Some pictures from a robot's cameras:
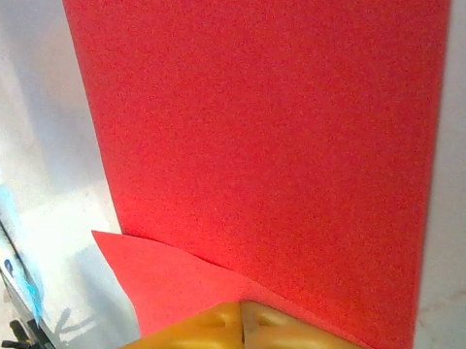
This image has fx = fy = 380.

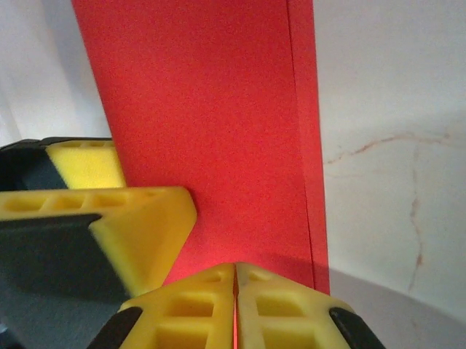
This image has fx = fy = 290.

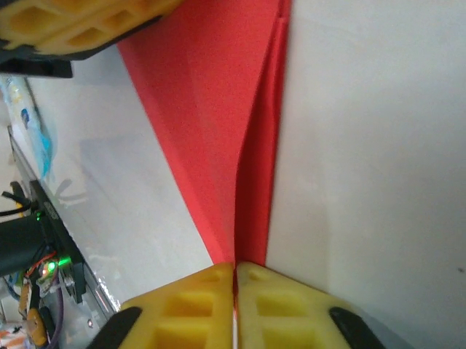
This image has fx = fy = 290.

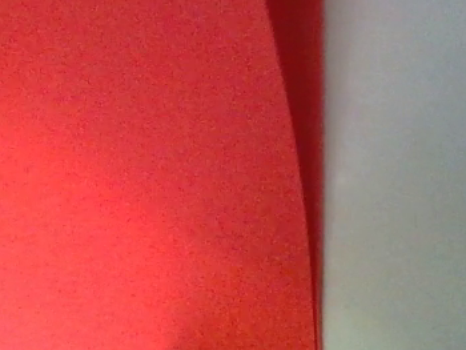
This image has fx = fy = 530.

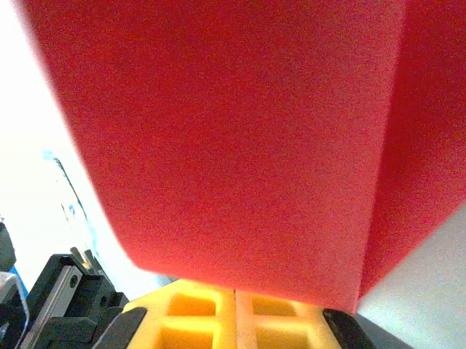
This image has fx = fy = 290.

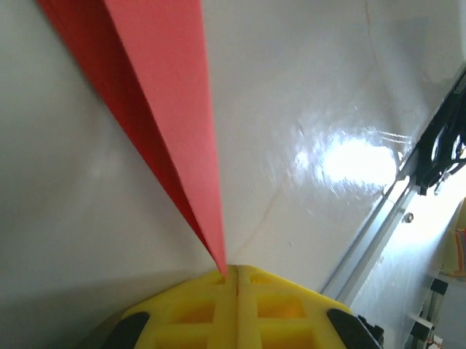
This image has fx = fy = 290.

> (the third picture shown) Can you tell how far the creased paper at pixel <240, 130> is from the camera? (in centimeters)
8.0 cm
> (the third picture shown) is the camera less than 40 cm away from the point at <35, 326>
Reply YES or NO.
NO
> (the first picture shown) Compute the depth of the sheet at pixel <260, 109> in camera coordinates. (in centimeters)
6.9 cm
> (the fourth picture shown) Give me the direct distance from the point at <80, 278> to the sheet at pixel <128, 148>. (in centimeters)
3.7 cm
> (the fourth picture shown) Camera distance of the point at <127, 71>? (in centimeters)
6.9 cm
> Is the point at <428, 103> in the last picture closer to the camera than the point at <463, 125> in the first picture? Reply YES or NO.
NO
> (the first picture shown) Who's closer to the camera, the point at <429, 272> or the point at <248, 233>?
the point at <429, 272>
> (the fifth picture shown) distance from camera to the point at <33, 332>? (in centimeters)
11.7 cm
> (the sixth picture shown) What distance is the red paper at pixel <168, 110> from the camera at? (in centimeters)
5.6 cm
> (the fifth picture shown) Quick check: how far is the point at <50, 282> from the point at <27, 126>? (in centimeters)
55.8 cm
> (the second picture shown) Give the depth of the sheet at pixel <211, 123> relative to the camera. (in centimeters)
10.1 cm
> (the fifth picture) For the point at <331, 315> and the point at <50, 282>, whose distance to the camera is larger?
the point at <50, 282>
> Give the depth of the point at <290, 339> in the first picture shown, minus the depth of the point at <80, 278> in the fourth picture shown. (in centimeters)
-2.8 cm
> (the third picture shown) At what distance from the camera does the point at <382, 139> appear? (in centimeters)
5.5 cm
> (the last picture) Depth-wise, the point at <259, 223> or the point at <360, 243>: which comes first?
the point at <259, 223>
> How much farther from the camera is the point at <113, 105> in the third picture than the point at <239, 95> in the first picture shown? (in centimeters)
7.5 cm
